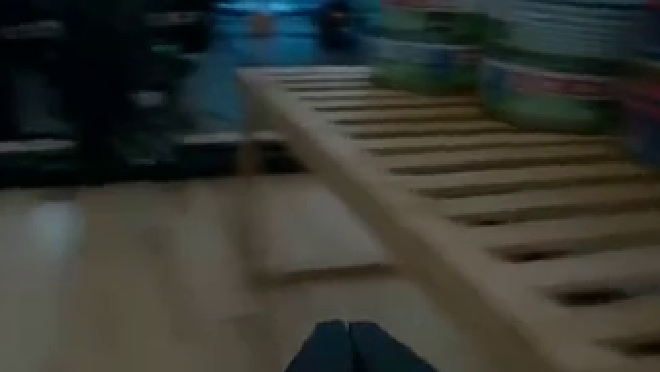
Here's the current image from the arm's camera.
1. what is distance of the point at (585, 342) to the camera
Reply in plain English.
Measured from the camera, the point at (585, 342) is 0.162 m away.
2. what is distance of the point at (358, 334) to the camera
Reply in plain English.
Measured from the camera, the point at (358, 334) is 0.100 m away.
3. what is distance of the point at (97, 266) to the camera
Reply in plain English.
Measured from the camera, the point at (97, 266) is 0.540 m away.
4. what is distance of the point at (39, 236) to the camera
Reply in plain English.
Measured from the camera, the point at (39, 236) is 0.590 m away.
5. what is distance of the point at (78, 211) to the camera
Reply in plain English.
Measured from the camera, the point at (78, 211) is 0.648 m away.
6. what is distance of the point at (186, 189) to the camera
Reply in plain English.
Measured from the camera, the point at (186, 189) is 0.727 m away.
